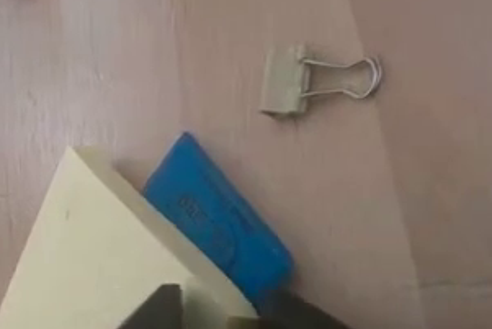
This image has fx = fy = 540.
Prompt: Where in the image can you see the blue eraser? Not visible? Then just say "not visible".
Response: <214, 218>

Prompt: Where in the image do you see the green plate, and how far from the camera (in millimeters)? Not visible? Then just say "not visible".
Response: not visible

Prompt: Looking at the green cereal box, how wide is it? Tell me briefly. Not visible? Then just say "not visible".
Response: not visible

